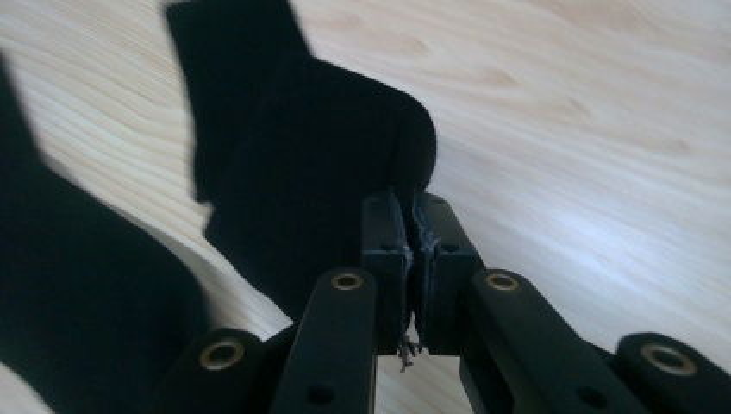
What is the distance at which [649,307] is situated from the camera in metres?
0.154

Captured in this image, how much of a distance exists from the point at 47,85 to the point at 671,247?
33.9 cm

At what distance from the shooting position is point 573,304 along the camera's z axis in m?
0.157

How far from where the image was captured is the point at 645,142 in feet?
0.578

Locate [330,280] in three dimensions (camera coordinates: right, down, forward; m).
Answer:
(-0.007, 0.014, 0.073)

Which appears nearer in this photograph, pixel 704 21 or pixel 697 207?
pixel 697 207

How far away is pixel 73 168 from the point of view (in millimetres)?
202

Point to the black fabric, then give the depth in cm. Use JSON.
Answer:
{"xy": [319, 156], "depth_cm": 17.9}

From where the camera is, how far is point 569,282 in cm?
16.0

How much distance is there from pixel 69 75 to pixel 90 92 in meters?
0.021

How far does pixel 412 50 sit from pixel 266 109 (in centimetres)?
8.6

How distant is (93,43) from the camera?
0.228 m

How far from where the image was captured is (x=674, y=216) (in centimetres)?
16.4

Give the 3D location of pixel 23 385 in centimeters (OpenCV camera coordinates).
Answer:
(-15.3, 8.0, 16.8)

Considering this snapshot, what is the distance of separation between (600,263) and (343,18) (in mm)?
185

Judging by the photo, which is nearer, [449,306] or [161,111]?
[449,306]

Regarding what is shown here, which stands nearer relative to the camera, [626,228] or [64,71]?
[626,228]

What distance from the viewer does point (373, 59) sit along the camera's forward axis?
20.6 cm
